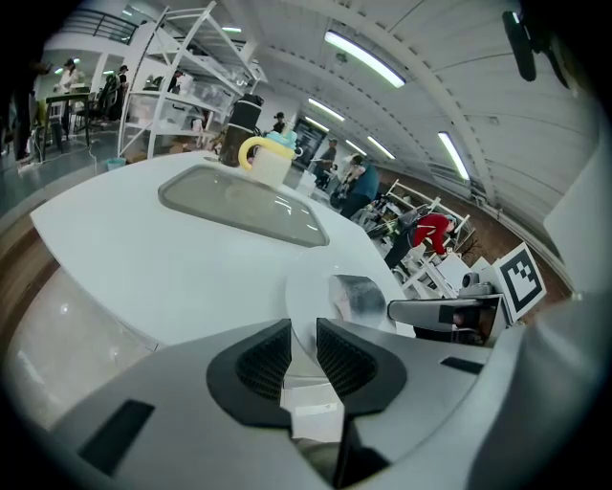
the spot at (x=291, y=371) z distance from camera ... 10.2 centimetres.
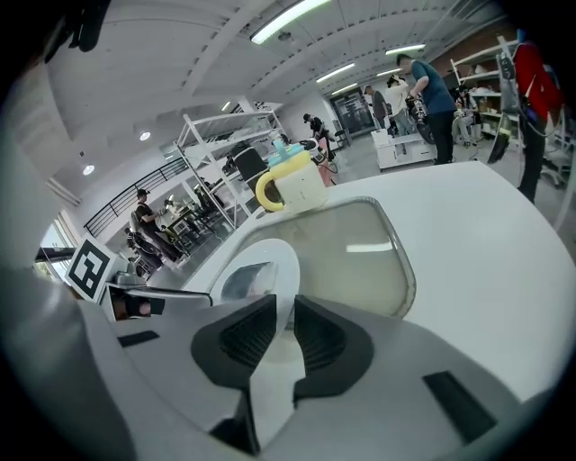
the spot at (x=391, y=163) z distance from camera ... 170.2 centimetres.
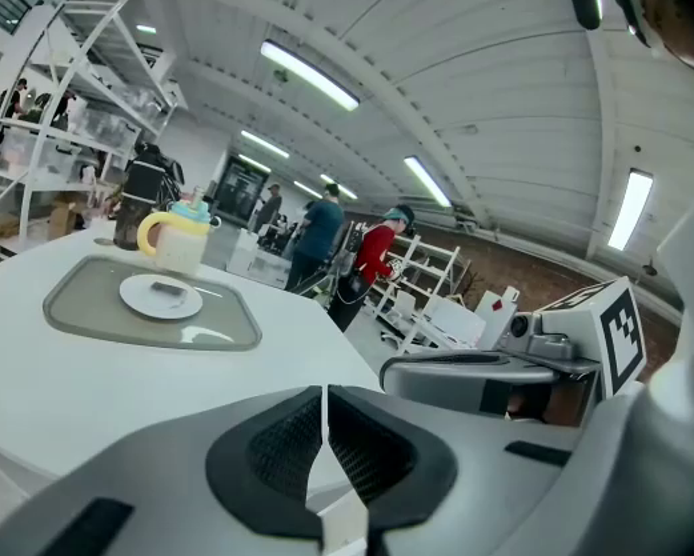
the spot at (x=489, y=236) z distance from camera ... 332.8 centimetres.
